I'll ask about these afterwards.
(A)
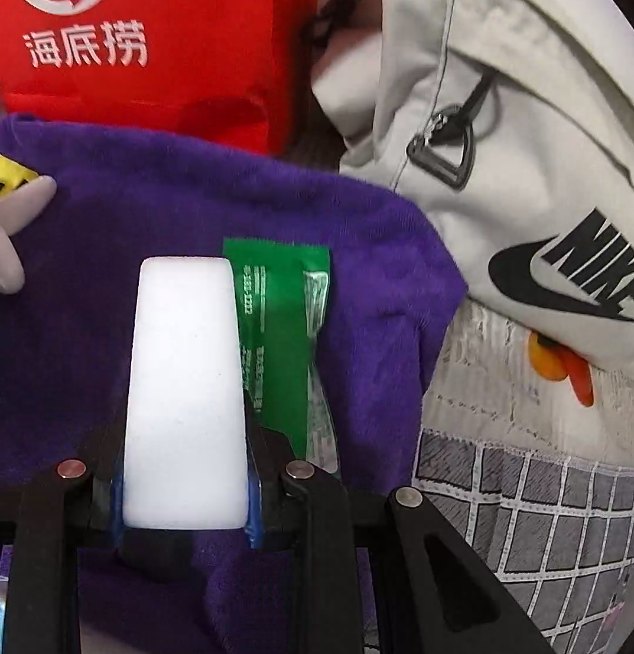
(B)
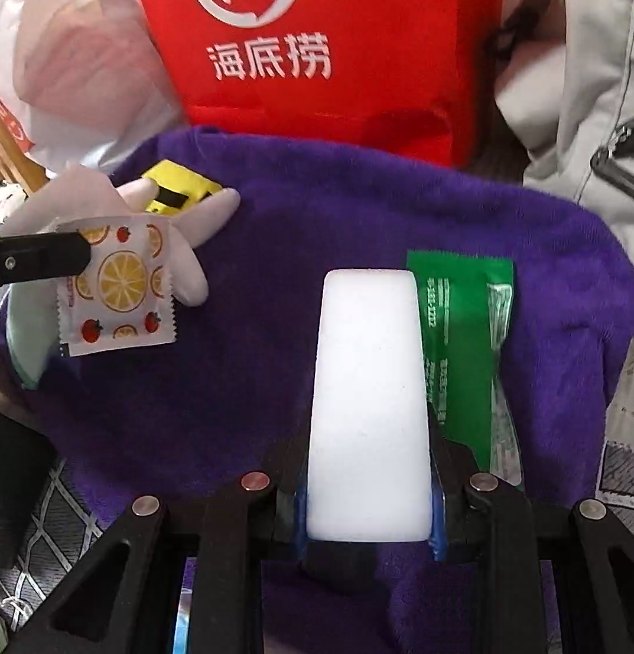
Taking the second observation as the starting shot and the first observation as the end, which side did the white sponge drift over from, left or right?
right

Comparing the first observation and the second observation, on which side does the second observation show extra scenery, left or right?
left

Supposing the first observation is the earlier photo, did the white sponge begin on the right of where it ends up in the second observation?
no

